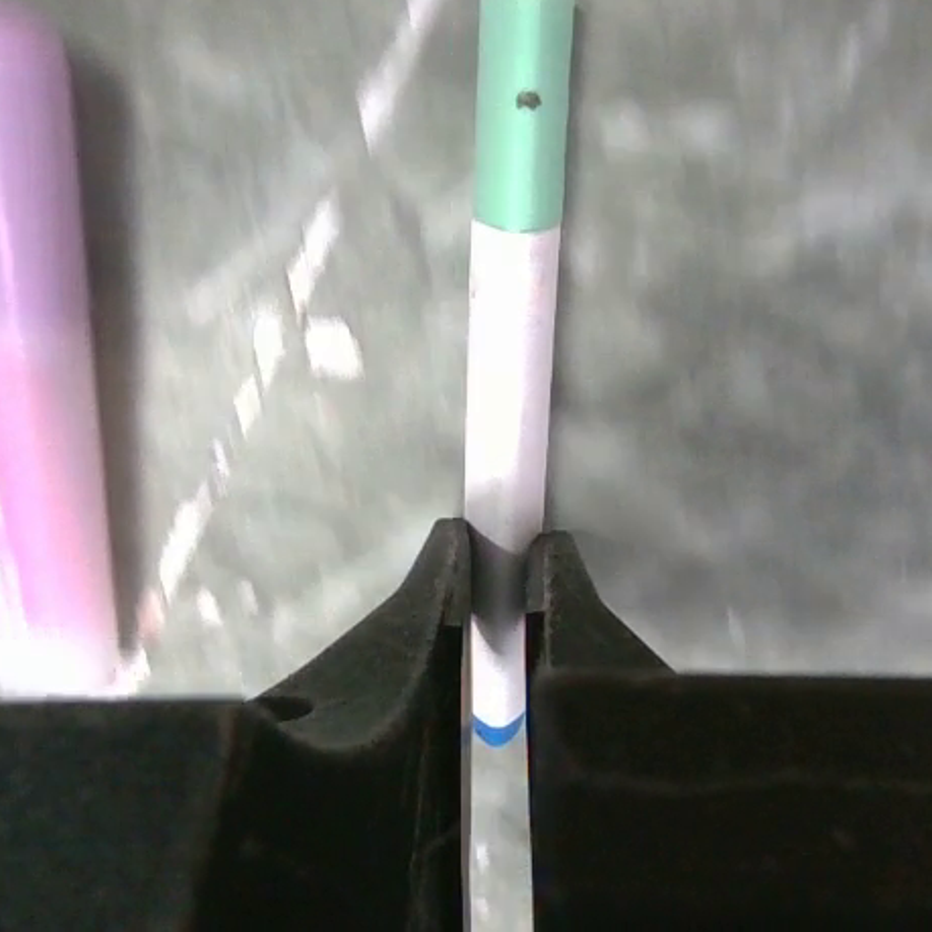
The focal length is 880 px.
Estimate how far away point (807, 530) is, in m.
0.151
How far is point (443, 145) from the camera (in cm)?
12.7
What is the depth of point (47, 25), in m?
0.123
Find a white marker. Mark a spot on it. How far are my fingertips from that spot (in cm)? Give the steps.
Where the fingertips would meet: pixel (515, 551), depth ≈ 14.9 cm
White marker: pixel (518, 88), depth ≈ 11.5 cm
Ahead = object depth - fingertip depth = 11.5 - 14.9 = -3.4 cm
Right of the fingertips ≈ 0.2 cm
Down from the fingertips ≈ -6.5 cm
Straight-line distance = √(ahead² + right² + down²) = √((-3.4)² + 0.2² + (-6.5)²) = 7.3 cm
